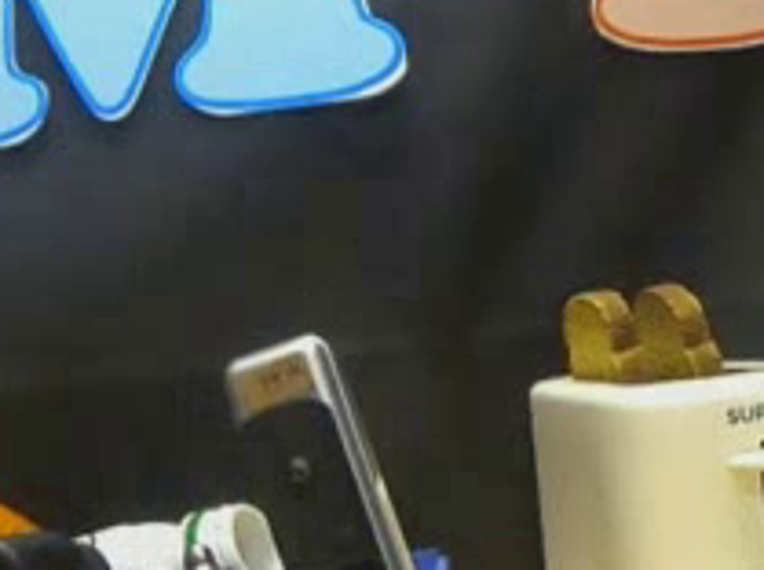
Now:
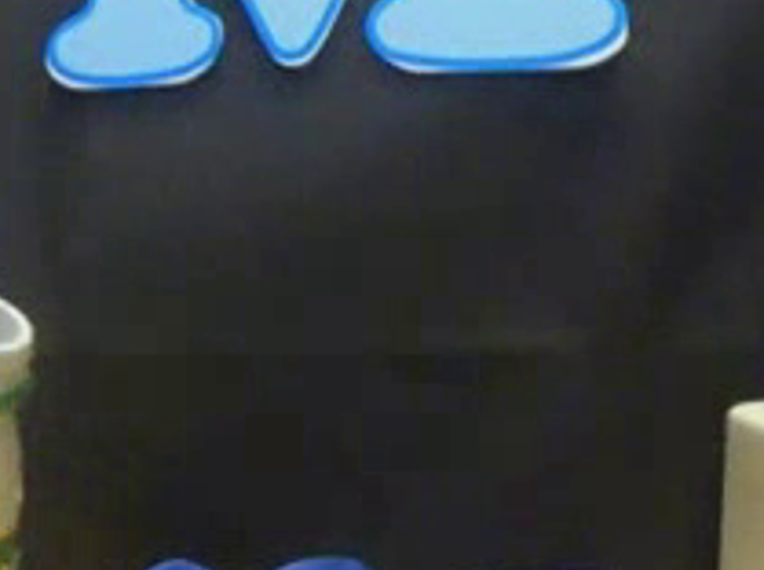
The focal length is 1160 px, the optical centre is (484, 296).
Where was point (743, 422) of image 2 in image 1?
[543, 395]
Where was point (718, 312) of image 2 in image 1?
[521, 305]
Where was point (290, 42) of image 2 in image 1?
[108, 98]
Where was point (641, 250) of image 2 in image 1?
[439, 255]
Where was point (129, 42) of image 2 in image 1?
out of view
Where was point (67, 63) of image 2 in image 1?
out of view
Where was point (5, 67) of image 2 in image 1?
out of view
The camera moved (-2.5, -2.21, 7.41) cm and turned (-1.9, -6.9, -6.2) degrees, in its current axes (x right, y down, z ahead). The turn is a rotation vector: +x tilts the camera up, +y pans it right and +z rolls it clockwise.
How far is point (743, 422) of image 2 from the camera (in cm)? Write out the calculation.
Match in image 1: (543, 395)
Lens distortion: too large to triangulate
Estimated depth ≈ 58.0 cm
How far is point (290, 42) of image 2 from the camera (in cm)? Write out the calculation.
Match in image 1: (108, 98)
Lens distortion: too large to triangulate
Estimated depth ≈ 66.5 cm
